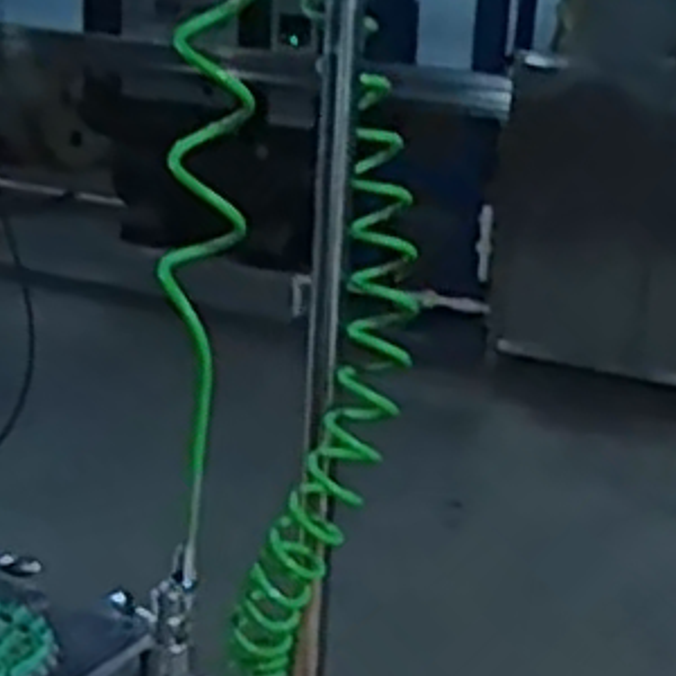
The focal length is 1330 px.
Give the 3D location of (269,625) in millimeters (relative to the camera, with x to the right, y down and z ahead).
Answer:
(-62, 259, 1194)

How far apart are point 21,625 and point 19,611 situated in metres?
0.02

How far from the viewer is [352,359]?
3.645 feet

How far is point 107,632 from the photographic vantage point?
0.83 metres

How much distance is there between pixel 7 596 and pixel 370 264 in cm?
42.4

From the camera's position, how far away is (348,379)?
1119mm

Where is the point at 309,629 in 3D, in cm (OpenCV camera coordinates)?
(-2.5, 26.4, 119.8)

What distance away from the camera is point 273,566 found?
1.15 meters

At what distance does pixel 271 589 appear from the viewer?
3.776 feet

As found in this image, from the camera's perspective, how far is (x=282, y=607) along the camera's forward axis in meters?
1.16

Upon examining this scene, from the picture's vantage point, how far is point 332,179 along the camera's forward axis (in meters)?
1.05

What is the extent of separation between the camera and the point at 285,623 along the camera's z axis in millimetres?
1184

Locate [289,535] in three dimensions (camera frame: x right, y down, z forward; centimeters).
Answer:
(-4.1, 17.0, 114.2)

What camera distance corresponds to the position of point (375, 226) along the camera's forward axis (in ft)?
3.66
